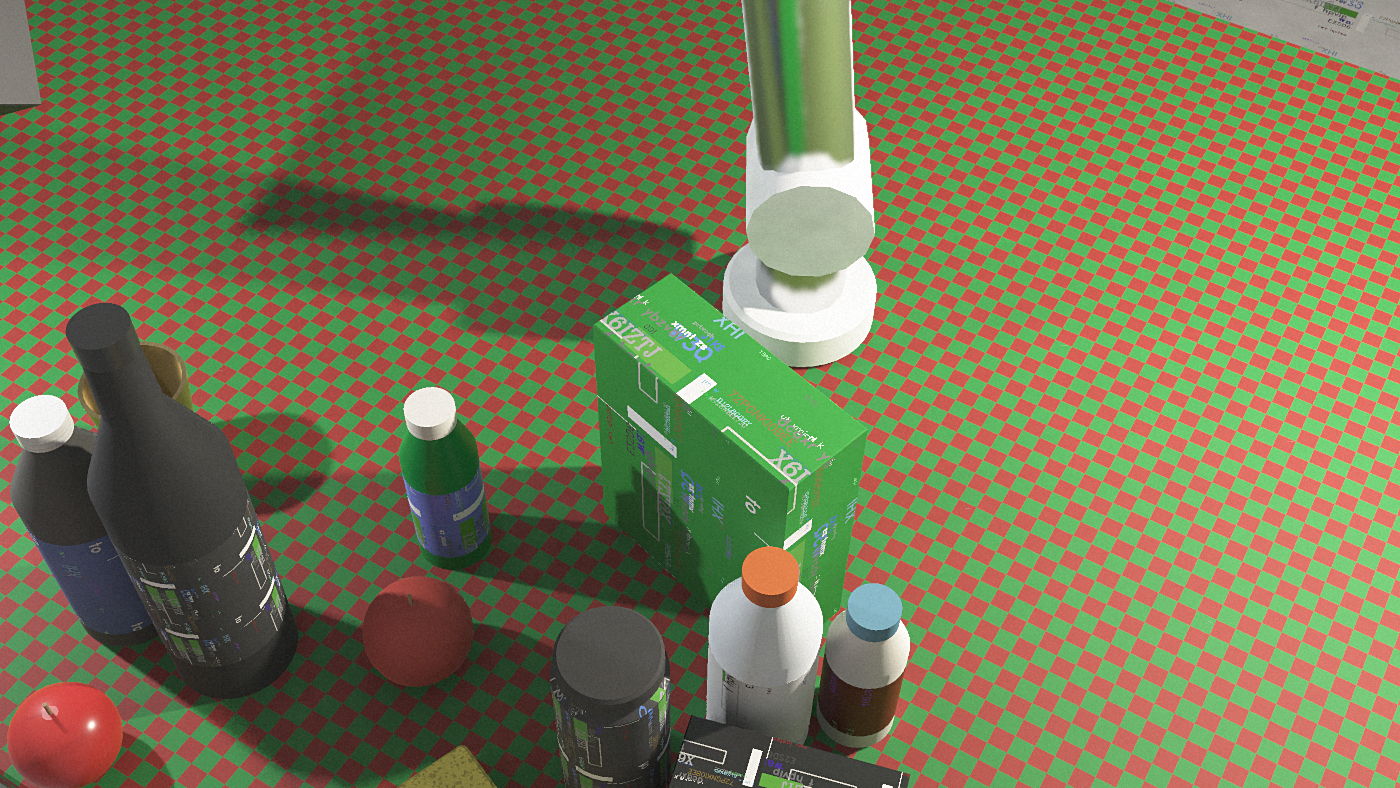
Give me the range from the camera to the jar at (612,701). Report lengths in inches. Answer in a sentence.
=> I'd say 31.4 inches.
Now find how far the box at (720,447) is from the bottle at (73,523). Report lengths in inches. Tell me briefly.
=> About 14.4 inches, straight-line.
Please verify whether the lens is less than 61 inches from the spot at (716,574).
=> yes
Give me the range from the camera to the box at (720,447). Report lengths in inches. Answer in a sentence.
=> It's 33.7 inches away.
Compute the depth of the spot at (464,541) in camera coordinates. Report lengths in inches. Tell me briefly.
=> 39.0 inches or so.
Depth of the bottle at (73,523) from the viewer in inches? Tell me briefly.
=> Close to 34.3 inches.
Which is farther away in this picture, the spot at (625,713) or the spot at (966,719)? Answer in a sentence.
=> That would be the spot at (966,719).
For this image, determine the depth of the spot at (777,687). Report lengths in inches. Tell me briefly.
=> About 33.5 inches.
